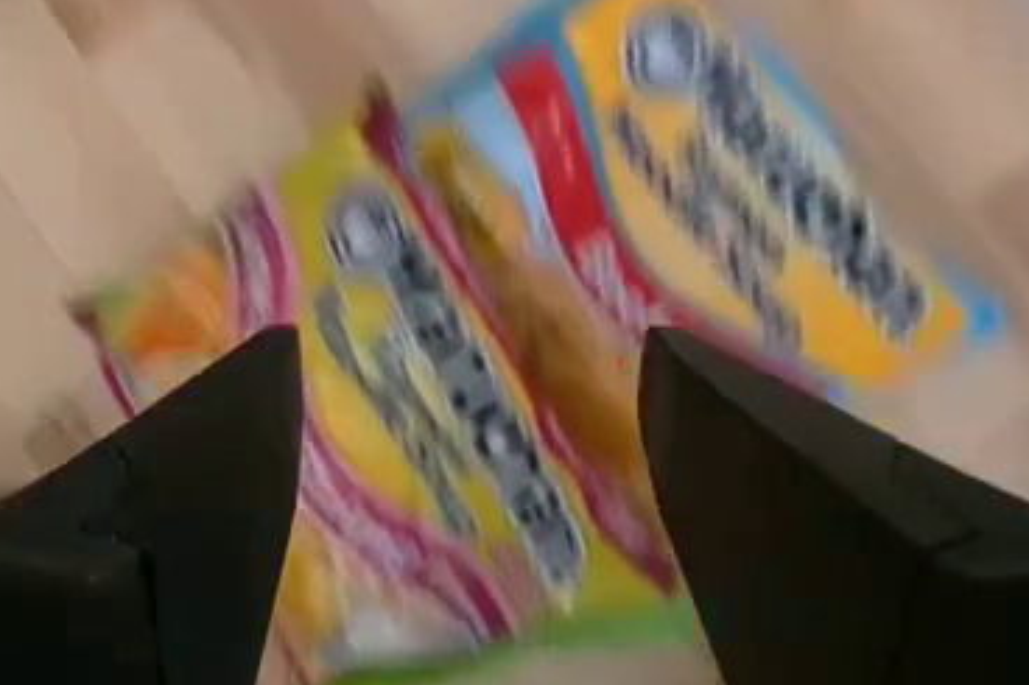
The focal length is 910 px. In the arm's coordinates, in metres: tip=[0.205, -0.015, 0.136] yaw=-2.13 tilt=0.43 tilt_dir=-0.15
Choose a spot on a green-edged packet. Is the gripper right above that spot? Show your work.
Green-edged packet: at (437, 406)
Spot straight below the gripper: (520, 310)
Offset right in the image ≈ -0.017 m
Offset up in the image ≈ -0.020 m
Image right, in the arm's axes = (cos(yaw), sin(yaw)) = (cos(-2.13), sin(-2.13)) = (-0.531, -0.848)
Image up, in the arm's axes = (-sin(yaw), cos(yaw)) = (0.848, -0.531)
Move = offset right × image right + offset up × image up = -0.017 × (-0.531, -0.848) + (-0.020) × (0.848, -0.531) = (-0.008, 0.025) m
Goal = tip + move = (0.205, -0.015) + (-0.008, 0.025) = (0.197, 0.010) m
Length of the move = √((-0.008)² + 0.025²) = 0.026 m
Lined up (within 0.02 m)? 0.026 ≥ 0.02, so no
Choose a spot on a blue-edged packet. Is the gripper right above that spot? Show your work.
Blue-edged packet: at (773, 208)
Spot straight below the gripper: (520, 310)
Offset right in the image ≈ 0.059 m
Offset up in the image ≈ 0.025 m
Image right, in the arm's axes = (cos(yaw), sin(yaw)) = (cos(-2.13), sin(-2.13)) = (-0.531, -0.848)
Image up, in the arm's axes = (-sin(yaw), cos(yaw)) = (0.848, -0.531)
Move = offset right × image right + offset up × image up = 0.059 × (-0.531, -0.848) + 0.025 × (0.848, -0.531) = (-0.010, -0.063) m
Goal = tip + move = (0.205, -0.015) + (-0.010, -0.063) = (0.195, -0.078) m
Length of the move = √((-0.010)² + (-0.063)²) = 0.064 m
Lined up (within 0.02 m)? 0.064 ≥ 0.02, so no
